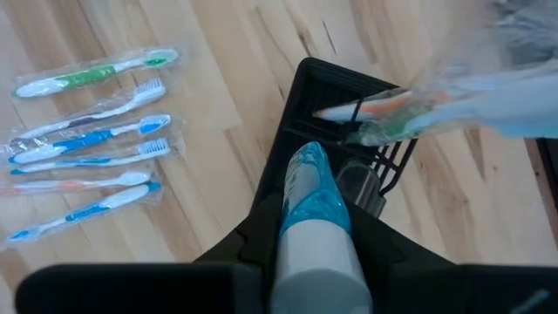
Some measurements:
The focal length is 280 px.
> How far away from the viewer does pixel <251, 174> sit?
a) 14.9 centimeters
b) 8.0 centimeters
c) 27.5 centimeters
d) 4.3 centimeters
c
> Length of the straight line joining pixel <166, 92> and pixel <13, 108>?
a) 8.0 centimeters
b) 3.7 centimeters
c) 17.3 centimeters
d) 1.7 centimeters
c
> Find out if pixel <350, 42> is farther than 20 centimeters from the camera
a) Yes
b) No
a
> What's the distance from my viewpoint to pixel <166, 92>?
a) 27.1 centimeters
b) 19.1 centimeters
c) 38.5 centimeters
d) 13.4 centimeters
a
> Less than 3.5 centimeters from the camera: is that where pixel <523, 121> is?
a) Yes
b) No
b
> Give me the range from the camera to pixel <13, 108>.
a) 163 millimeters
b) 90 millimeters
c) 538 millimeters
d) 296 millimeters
d
